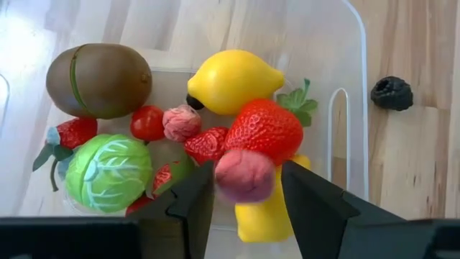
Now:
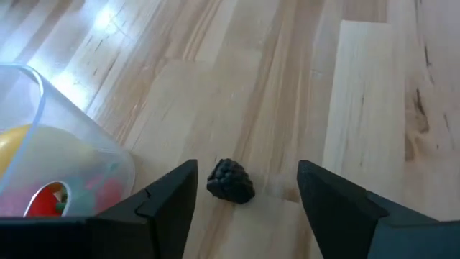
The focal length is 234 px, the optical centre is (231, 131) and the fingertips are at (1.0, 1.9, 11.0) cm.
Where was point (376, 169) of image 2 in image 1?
out of view
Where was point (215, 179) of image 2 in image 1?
[393, 92]
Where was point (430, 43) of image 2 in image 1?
out of view
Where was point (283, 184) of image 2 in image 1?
[423, 95]
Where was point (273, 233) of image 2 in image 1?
[420, 131]
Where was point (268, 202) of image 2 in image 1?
[414, 109]
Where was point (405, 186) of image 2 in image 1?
out of view
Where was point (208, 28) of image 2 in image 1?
out of view
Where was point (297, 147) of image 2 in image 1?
[432, 65]
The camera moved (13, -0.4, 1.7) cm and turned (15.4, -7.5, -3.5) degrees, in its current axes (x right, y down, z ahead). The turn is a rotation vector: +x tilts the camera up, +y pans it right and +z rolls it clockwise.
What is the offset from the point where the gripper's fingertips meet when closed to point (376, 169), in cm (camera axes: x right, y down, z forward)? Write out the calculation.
Match in image 1: out of view, so can't triangulate
Estimated depth ≈ 12.4 cm
Right of the camera = (x - centre x) * depth / focal length = (376 - 231) * 12.4 / 234 = 7.7 cm
Down from the camera = (y - centre y) * depth / focal length = (169 - 131) * 12.4 / 234 = 2.0 cm
Offset = (right, down, depth) - fingertips = (7.7, 2.0, 12.4) - (1.0, 1.9, 11.0) = (6.7, 0.1, 1.4) cm
Between the fingers? no
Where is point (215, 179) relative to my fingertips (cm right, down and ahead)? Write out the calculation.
Match in image 1: (393, 92)
Lens distortion: small
Corrected for the turn = (393, 92) rotated by (-15.4, 7.5, 3.5) degrees = (443, 167)
Parallax in x = 443 - 215 = 228 px
Pixels from centre = 443 - 231 = 212 px
Depth = (focal length * move right - pixels from centre * move ahead) / parallax = (234 * 13 - 212 * 1.7) / 228 = (3042 - 360.4) / 228 = 2681.6 / 228 = 11.8 cm
Right of the camera = (x - centre x) * depth / focal length = (215 - 231) * 11.8 / 234 = -0.8 cm
Down from the camera = (y - centre y) * depth / focal length = (179 - 131) * 11.8 / 234 = 2.4 cm
Offset = (right, down, depth) - fingertips = (-0.8, 2.4, 11.8) - (1.0, 1.9, 11.0) = (-1.8, 0.5, 0.8) cm
Between the fingers? maybe
